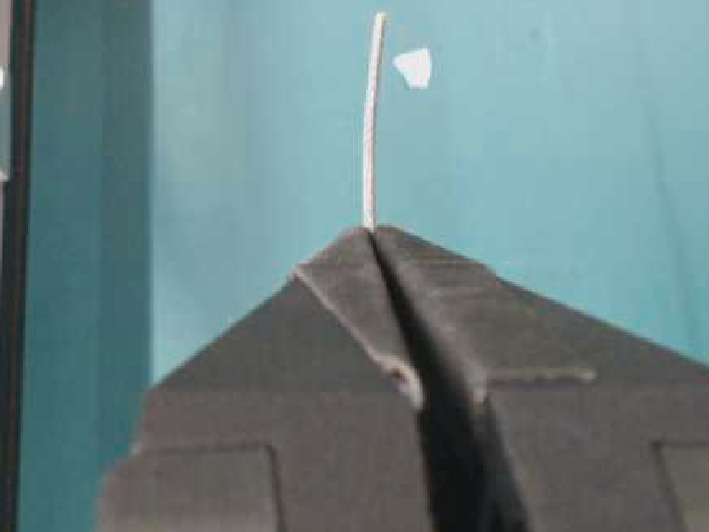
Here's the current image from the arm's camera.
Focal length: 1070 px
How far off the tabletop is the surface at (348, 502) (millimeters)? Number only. 200
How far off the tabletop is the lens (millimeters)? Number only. 265
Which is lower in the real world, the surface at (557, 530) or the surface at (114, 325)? surface at (114, 325)
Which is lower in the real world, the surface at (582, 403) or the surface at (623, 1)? surface at (623, 1)
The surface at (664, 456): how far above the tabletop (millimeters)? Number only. 195
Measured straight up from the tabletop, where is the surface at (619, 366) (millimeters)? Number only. 186
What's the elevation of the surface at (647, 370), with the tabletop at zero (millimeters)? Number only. 187
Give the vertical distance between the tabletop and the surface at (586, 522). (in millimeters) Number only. 199
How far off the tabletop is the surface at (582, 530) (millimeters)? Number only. 200
